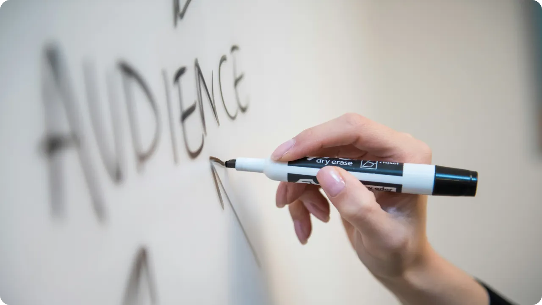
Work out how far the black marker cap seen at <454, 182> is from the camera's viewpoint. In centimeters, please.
About 14.4cm.
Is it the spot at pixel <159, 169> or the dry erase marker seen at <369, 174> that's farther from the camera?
The dry erase marker seen at <369, 174>.
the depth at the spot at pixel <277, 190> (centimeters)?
About 20.4cm.
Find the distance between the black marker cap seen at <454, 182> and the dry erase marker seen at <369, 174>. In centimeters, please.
About 3.5cm.
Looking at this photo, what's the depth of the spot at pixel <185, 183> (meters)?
About 0.139m.
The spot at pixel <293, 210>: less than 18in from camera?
Yes.
